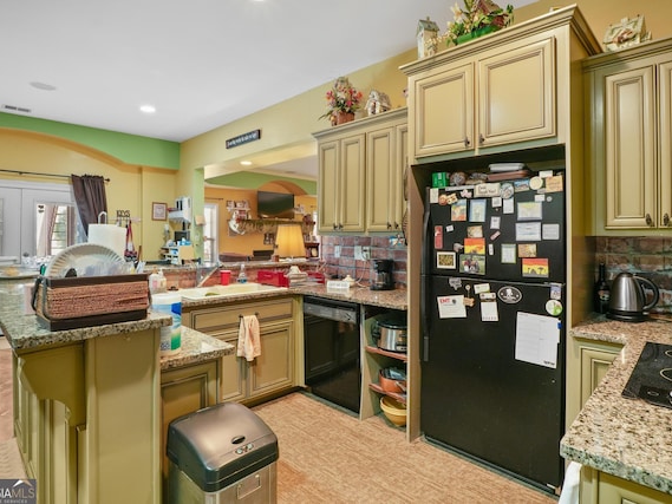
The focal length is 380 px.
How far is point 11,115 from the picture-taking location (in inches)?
187

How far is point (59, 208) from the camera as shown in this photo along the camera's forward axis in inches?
216

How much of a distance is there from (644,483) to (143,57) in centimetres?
408

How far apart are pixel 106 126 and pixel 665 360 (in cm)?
624

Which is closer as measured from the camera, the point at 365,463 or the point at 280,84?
the point at 365,463

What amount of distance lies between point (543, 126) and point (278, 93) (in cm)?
296

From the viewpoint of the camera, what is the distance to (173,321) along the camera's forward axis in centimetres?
152

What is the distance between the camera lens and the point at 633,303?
1.99m

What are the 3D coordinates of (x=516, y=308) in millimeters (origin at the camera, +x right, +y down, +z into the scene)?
(979, 307, 2074)

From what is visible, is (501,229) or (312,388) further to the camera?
(312,388)

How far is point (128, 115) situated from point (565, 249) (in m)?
5.07

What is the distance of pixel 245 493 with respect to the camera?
1.39 metres

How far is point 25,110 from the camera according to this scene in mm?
4648

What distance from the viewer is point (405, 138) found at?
2890mm

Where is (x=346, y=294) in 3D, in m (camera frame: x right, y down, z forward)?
(0.09, 0.33, 3.02)

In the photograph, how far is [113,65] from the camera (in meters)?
3.52

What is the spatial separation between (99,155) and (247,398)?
4628 mm

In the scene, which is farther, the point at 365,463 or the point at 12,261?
the point at 12,261

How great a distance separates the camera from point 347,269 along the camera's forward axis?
3765 mm

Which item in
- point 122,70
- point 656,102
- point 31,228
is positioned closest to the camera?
point 656,102

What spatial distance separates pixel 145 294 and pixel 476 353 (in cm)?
178

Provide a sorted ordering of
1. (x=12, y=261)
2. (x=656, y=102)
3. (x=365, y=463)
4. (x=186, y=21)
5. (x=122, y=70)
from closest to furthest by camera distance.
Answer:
1. (x=656, y=102)
2. (x=365, y=463)
3. (x=186, y=21)
4. (x=122, y=70)
5. (x=12, y=261)

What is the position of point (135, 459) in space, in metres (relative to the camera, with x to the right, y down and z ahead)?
(-0.74, 0.77, 1.43)
